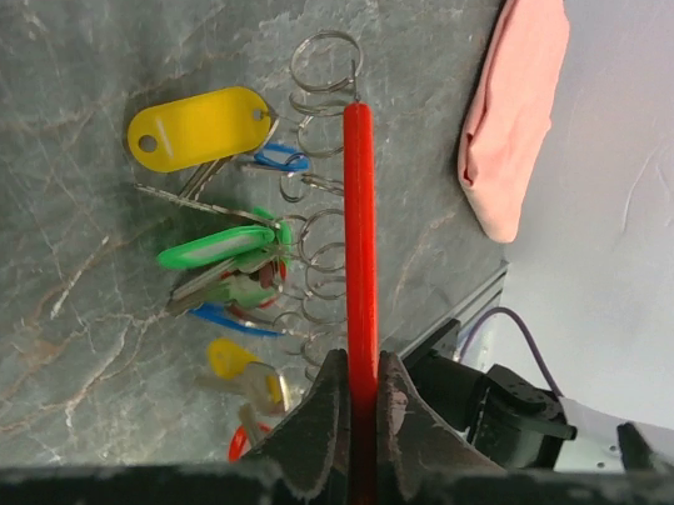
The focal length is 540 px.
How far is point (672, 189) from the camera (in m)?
0.658
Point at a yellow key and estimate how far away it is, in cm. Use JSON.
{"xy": [189, 131], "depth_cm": 18.0}
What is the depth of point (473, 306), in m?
0.684
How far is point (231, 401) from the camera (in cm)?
28.8
